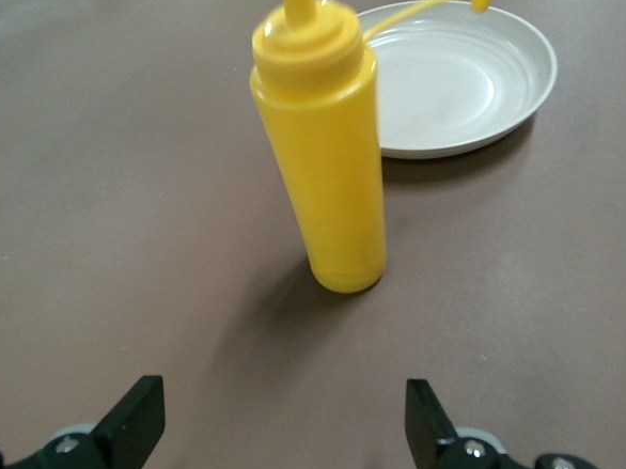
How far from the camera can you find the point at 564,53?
34.3cm

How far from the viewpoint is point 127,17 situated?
20.43 inches

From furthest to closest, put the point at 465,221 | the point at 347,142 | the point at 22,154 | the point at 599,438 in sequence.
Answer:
the point at 22,154 > the point at 465,221 > the point at 599,438 > the point at 347,142

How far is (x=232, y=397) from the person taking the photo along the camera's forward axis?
212mm

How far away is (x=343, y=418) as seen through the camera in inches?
7.79

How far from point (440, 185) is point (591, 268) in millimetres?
100

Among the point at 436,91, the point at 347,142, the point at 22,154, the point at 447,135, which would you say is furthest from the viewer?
the point at 22,154

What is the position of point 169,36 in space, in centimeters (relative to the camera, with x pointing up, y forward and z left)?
(22.5, 47.0, 16.4)

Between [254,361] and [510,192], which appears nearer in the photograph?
[254,361]

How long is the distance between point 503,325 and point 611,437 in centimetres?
6.3

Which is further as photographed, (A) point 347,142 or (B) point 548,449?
(B) point 548,449

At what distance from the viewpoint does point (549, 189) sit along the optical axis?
10.31 inches

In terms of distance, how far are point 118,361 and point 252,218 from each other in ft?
0.394

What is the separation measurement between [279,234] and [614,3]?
1.249ft

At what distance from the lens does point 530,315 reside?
21.5 cm

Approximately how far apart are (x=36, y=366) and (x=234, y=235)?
139mm

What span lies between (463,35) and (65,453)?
396 millimetres

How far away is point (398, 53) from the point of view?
0.368 metres

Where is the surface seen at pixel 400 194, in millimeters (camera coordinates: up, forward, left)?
(27, 278, -58)

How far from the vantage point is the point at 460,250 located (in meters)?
0.245

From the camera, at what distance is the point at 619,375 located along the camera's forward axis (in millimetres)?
192

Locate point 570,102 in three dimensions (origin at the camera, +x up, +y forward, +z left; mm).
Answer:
(100, 307, -194)

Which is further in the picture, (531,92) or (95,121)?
(95,121)
